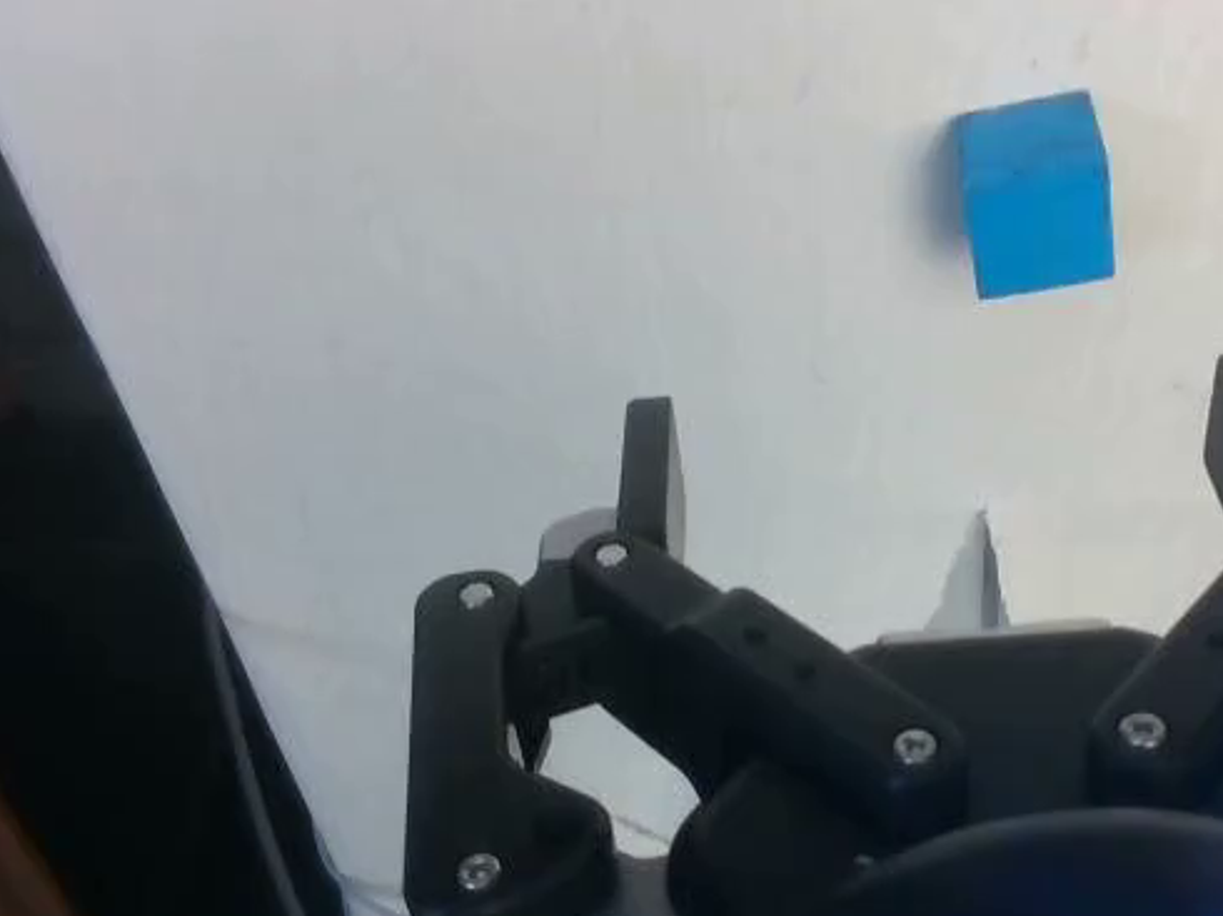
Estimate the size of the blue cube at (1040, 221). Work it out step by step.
True span ≈ 6.6 cm
Edge pixels: (1021, 103), (1051, 285)
Span in pixels = sqrt((1051 - 1021)^2 + (285 - 103)^2) = 184 px
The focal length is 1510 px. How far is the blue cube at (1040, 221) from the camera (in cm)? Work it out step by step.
Depth = focal length * true span / span in pixels = 1510 * 6.6 / 184 = 54.2 cm
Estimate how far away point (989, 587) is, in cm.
72.9
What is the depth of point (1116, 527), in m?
0.702
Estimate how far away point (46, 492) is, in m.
1.460
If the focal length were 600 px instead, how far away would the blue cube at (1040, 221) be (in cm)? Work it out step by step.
Depth = focal length * true span / span in pixels = 600 * 6.6 / 184 = 21.5 cm
